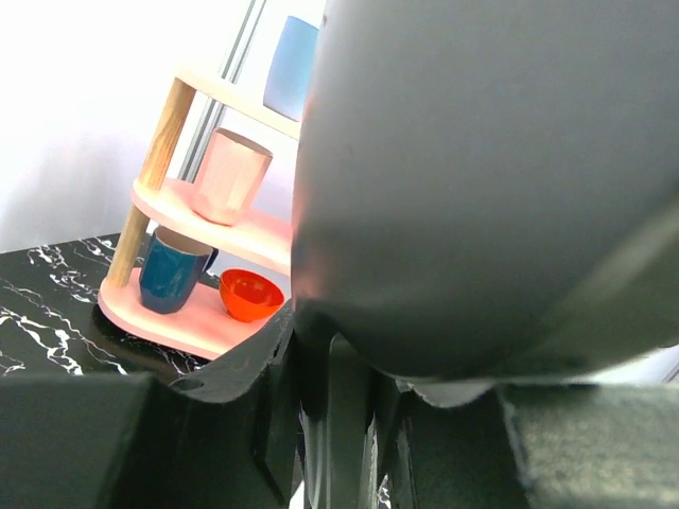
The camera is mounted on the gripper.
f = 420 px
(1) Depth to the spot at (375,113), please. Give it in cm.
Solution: Approximately 6.9 cm.
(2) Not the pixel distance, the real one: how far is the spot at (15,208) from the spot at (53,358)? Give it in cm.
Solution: Just about 25.1 cm.
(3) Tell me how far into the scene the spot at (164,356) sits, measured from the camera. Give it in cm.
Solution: About 57.2 cm.
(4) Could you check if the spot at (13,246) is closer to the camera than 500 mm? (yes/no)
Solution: no
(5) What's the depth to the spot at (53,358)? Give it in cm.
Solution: Estimated at 48.0 cm.
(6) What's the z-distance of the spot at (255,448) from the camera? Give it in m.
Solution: The depth is 0.067 m.
